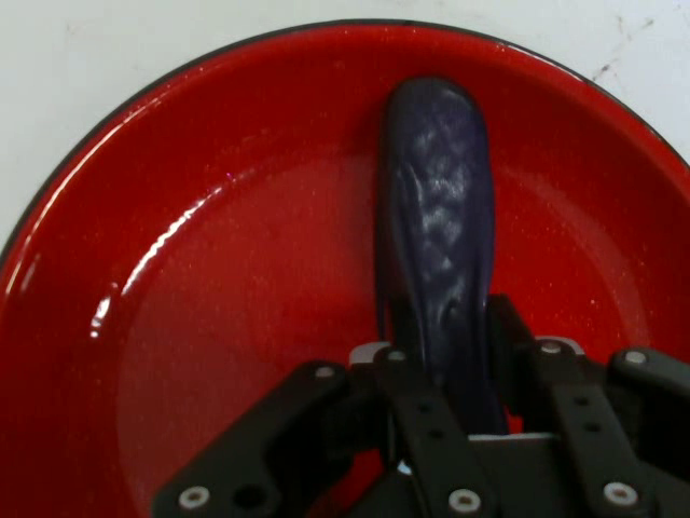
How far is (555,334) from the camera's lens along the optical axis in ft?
0.74

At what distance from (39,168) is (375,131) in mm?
125

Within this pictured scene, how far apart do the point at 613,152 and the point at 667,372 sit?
0.329ft

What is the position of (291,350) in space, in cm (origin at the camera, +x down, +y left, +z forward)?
(3.2, 1.9, 22.6)

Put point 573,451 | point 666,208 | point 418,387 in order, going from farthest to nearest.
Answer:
point 666,208 > point 418,387 > point 573,451

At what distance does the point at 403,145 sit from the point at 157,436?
125 millimetres

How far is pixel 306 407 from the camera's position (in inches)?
5.15

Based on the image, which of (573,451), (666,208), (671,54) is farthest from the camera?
(671,54)

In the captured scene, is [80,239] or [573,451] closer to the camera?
[573,451]

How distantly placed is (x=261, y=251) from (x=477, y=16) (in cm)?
12.6

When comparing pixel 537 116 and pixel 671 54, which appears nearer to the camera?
pixel 537 116

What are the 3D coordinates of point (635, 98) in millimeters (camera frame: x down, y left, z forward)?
(-61, -110, 251)

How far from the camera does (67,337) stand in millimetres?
215

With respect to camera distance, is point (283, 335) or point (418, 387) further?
point (283, 335)

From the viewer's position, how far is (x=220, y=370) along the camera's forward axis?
0.22 meters

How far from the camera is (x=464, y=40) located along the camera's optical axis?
216 mm

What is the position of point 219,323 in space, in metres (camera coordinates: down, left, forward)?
(0.023, 0.044, 0.227)

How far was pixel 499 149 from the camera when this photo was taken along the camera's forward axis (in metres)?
0.24

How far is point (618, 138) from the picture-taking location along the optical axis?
0.707 feet

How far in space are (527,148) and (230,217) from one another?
4.29 inches

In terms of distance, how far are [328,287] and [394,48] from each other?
0.09m

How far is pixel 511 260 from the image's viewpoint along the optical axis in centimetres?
23.1

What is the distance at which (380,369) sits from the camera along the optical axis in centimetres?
14.1
